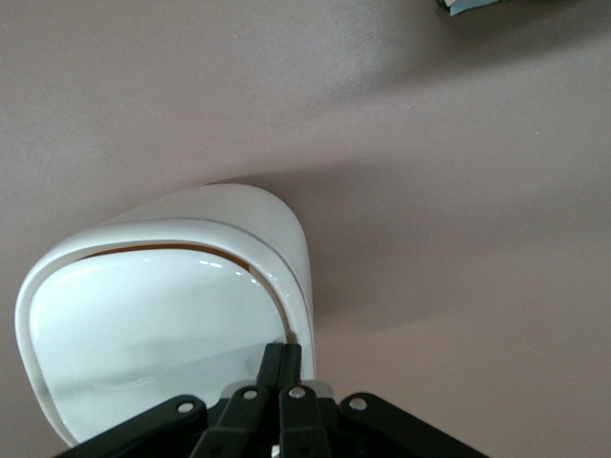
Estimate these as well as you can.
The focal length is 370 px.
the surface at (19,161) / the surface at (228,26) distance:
0.188 m
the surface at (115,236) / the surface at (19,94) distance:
0.198 m
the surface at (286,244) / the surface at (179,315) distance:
0.063 m
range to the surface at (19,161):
0.275 m
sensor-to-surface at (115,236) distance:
0.149 m
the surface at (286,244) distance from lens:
0.191 m
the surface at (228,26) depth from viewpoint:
0.246 m
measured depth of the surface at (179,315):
0.154 m
